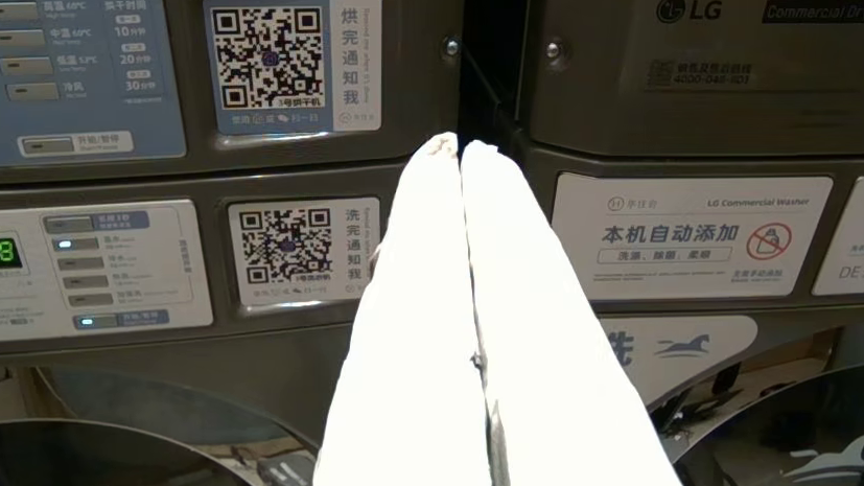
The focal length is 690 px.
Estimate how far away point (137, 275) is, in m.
0.462
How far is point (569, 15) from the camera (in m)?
0.420
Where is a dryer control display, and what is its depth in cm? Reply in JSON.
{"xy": [96, 267], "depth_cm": 45.4}
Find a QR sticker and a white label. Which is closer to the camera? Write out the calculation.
QR sticker: at (267, 37), depth ≈ 39.6 cm
White label: at (668, 238), depth ≈ 49.1 cm
Compare the depths: 39.6 < 49.1
Closer to the camera: QR sticker
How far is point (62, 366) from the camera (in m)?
0.496
